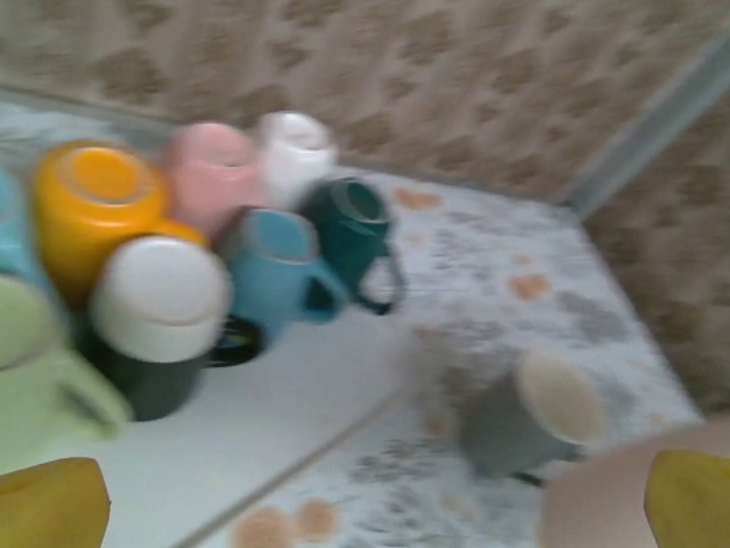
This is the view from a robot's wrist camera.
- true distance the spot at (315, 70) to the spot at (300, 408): 14 inches
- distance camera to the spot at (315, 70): 23 inches
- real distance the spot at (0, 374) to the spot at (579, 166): 33 inches
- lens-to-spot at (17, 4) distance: 18 inches
